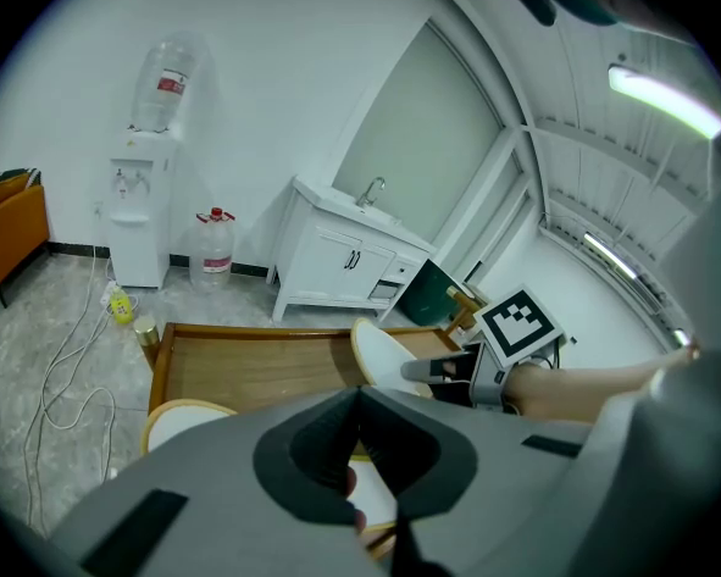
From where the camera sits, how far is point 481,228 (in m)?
2.497

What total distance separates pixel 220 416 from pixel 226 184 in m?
1.264

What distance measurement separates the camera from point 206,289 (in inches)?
37.96

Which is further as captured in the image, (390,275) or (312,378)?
(390,275)

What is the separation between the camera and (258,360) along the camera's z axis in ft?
0.679

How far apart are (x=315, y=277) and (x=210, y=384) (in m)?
0.906

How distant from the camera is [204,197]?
84.9 centimetres

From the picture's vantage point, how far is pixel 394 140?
1221 mm

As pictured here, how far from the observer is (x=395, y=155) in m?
1.306

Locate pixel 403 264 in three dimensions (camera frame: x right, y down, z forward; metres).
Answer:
(0.305, -0.175, 1.295)

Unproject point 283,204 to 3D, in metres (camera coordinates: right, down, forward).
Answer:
(-0.510, -0.570, 1.121)

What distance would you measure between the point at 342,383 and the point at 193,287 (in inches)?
50.06

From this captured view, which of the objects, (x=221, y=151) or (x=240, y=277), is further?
(x=240, y=277)

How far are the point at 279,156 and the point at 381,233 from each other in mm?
780

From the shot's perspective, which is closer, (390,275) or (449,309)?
(390,275)

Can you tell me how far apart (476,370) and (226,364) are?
273mm

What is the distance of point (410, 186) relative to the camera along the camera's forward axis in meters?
1.557

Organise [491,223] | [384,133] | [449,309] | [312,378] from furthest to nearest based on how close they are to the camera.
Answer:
[491,223] → [449,309] → [384,133] → [312,378]

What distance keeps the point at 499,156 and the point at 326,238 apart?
2.286m

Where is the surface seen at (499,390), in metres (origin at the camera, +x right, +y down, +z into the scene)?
(0.122, 0.088, 0.125)

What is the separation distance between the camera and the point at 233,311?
3.230ft

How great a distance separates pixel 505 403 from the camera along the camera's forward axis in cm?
12.2

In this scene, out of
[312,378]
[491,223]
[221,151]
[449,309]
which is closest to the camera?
[312,378]
